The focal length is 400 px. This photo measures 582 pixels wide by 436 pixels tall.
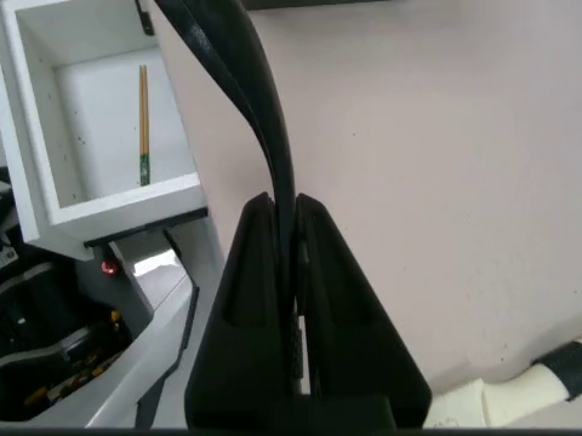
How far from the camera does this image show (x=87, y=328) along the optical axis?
73.2cm

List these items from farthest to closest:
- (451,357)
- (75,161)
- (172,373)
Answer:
(172,373) → (75,161) → (451,357)

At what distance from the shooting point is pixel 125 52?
2.105 feet

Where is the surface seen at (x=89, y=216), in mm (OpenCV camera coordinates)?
(-252, -2, 467)

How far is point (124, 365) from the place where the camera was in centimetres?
68.1

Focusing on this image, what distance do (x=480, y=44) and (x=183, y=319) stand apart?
633mm

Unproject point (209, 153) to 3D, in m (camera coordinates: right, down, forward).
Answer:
(-0.047, -0.036, 0.218)

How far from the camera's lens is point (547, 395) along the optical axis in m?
0.219

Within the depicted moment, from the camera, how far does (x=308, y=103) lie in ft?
0.770

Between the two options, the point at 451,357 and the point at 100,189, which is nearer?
the point at 451,357

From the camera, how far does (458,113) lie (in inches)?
10.02

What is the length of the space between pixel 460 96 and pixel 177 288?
0.600 m

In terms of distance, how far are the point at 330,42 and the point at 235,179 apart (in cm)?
10.8

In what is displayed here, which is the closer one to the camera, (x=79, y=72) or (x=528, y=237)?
(x=528, y=237)

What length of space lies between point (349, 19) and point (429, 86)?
0.216ft

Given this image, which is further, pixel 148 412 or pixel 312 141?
pixel 148 412

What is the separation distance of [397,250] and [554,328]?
10.3 centimetres

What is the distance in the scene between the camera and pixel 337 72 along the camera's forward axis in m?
0.243

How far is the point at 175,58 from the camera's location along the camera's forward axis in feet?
0.740

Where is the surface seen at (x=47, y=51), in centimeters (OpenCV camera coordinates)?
(-38.4, -26.4, 58.4)

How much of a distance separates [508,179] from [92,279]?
2.305 ft

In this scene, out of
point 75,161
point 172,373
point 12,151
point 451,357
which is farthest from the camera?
point 172,373

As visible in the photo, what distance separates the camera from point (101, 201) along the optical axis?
46.8cm
